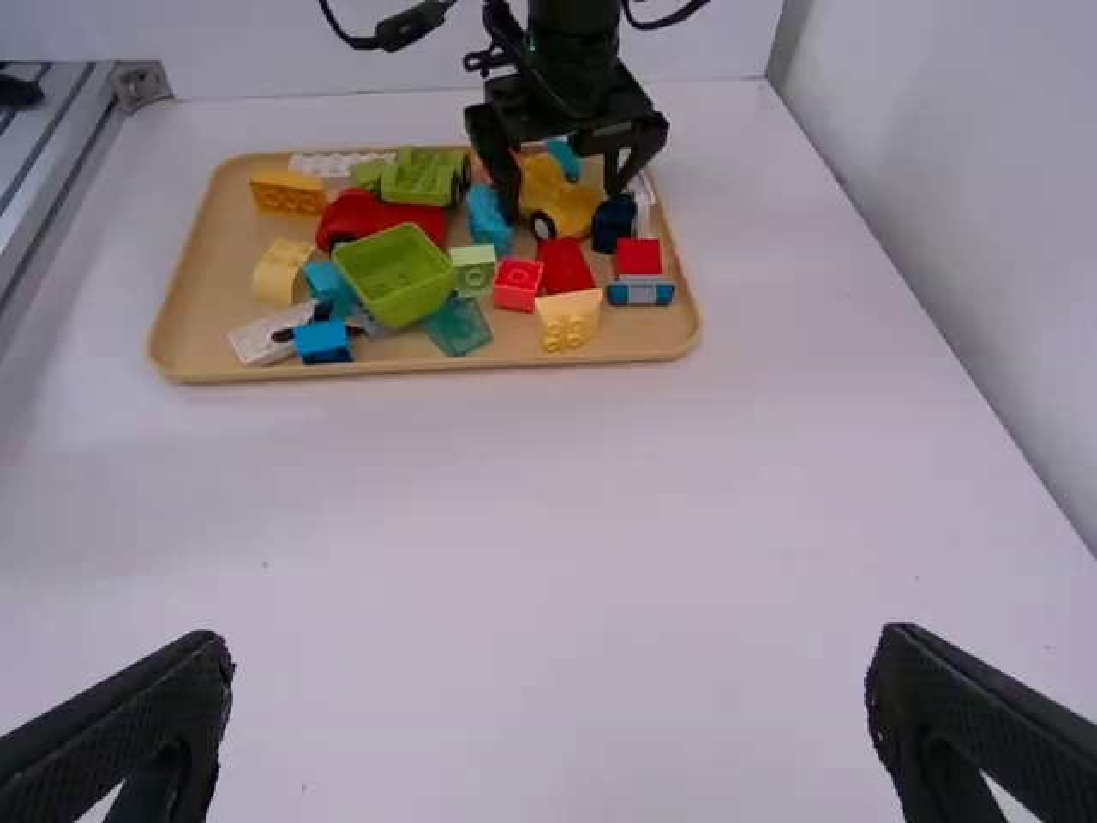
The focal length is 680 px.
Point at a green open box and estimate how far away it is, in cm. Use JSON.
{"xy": [396, 276], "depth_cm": 47.5}
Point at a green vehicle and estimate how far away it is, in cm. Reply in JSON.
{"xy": [420, 177], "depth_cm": 53.6}
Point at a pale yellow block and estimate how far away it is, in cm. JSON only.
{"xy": [569, 319], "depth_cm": 45.2}
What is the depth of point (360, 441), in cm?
41.8
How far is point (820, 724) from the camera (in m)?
0.325
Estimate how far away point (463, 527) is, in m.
0.384
